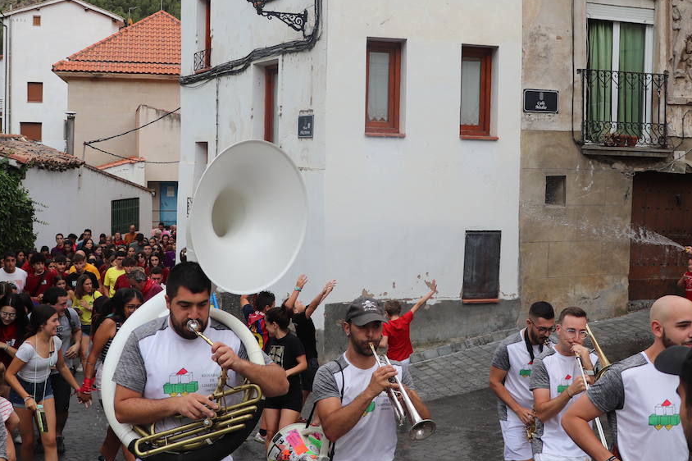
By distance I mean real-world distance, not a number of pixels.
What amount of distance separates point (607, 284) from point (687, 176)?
241cm

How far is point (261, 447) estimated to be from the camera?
400 inches

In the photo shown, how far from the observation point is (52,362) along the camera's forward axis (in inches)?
336

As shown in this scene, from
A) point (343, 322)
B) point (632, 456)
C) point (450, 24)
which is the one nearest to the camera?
point (632, 456)

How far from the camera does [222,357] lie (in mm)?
5024

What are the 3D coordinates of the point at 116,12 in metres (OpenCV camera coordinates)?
(-16.48, -15.65, 70.31)

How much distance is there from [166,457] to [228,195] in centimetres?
157

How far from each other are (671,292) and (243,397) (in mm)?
12145

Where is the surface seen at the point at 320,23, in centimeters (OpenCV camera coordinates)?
(-38, -303, 1434)

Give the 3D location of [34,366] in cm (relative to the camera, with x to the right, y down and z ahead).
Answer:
(-269, 117, 845)

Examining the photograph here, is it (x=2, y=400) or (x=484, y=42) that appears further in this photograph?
(x=484, y=42)

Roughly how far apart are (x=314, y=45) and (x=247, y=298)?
13.3 feet

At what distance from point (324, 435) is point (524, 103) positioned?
10.5 m

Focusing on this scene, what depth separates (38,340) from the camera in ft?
27.9

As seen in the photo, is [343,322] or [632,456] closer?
[632,456]

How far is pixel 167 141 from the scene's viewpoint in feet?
124

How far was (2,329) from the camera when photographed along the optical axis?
9239 mm

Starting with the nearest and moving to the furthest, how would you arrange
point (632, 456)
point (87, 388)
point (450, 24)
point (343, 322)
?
point (632, 456), point (343, 322), point (87, 388), point (450, 24)

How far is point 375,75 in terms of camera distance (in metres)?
14.9

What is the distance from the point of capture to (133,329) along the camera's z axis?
5507 mm

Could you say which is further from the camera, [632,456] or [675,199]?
[675,199]

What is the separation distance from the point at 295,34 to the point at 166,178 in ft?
77.8

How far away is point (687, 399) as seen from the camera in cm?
251
